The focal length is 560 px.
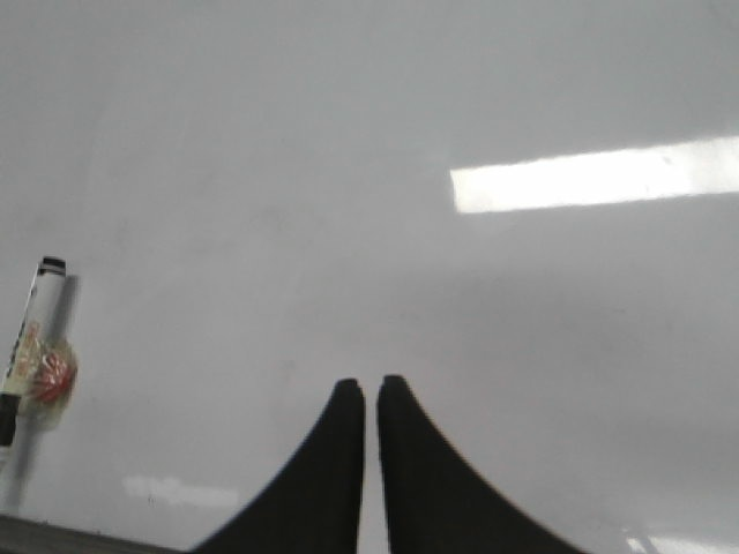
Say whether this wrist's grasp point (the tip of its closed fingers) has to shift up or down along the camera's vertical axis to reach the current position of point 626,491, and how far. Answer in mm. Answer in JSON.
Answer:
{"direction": "down", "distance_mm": 62}

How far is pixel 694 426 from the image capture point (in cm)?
23.2

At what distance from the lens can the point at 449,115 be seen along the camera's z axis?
0.988 ft

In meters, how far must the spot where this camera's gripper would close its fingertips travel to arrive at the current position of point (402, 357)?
0.16

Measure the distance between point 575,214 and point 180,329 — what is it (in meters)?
0.22

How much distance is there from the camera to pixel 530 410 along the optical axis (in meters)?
0.25

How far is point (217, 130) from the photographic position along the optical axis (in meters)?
0.35

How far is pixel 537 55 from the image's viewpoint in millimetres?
294

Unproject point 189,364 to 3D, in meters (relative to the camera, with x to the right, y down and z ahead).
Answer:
(-0.101, 0.055, 0.312)

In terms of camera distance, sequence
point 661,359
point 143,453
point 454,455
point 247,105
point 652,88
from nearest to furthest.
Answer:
1. point 454,455
2. point 661,359
3. point 652,88
4. point 143,453
5. point 247,105

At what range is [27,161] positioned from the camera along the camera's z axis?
398 millimetres

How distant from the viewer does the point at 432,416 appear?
26.5 cm

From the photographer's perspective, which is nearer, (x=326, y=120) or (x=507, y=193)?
(x=507, y=193)

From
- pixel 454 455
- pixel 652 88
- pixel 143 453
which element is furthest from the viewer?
pixel 143 453

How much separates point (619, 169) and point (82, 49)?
37.2 centimetres

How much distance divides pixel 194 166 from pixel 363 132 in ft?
0.36

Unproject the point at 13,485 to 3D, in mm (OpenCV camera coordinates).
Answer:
(-210, 128, 330)

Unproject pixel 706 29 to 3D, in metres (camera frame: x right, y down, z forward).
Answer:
(0.157, -0.111, 0.269)

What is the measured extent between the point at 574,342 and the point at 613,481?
59 millimetres

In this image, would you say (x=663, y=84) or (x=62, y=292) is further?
(x=62, y=292)

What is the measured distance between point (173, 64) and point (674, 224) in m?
0.32

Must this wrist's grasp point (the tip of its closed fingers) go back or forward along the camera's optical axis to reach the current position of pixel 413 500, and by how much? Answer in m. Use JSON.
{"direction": "back", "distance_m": 0.046}

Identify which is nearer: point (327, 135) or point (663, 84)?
point (663, 84)

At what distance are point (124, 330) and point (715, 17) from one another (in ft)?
1.15

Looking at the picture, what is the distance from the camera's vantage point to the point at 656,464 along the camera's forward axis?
23.4cm

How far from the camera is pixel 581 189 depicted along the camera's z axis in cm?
26.8

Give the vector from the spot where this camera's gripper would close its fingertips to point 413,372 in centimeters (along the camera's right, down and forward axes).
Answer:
(1.8, 2.0, 15.4)
